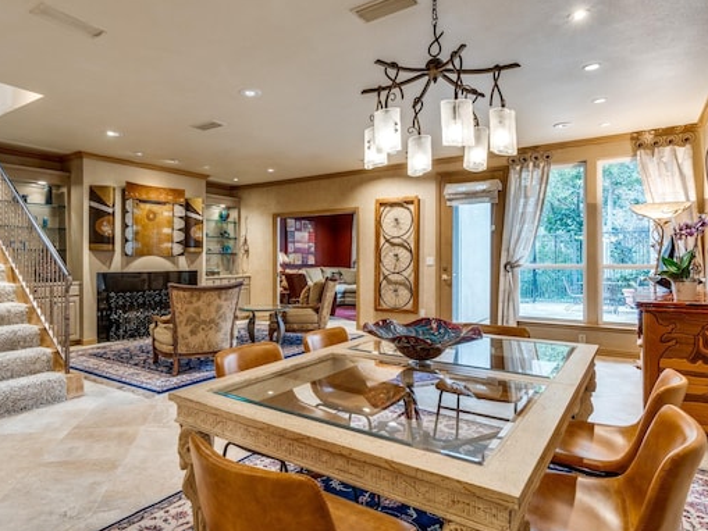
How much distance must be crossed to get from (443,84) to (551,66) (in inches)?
31.5

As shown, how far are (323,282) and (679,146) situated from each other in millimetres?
4300

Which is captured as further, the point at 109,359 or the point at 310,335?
the point at 109,359

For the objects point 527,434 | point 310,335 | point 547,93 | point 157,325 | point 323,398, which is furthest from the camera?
point 157,325

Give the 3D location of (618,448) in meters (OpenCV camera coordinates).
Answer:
(1.09, 0.76, 1.91)

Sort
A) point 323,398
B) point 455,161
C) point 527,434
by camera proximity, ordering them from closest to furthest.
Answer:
point 527,434, point 323,398, point 455,161

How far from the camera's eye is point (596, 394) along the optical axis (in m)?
4.05

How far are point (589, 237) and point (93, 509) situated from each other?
18.2 feet

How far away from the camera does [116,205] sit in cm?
621

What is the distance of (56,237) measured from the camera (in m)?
6.13

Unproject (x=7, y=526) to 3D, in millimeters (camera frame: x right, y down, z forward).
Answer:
(-1560, 1174, 1911)

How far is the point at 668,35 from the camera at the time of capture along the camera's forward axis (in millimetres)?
2957

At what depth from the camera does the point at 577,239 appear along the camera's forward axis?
5646 mm

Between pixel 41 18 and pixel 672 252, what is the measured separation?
5.75 metres

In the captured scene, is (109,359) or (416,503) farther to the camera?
(109,359)

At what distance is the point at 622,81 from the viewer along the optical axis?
371 centimetres

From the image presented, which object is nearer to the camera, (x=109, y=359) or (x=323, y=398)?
(x=323, y=398)

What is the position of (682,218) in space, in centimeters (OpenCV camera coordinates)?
(344, -49, 488)

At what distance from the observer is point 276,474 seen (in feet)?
2.84

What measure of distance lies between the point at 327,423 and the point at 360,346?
3.84ft

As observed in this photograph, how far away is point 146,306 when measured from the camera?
6451 mm

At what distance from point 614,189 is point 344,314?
18.1 feet

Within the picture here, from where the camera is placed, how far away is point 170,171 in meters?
7.03
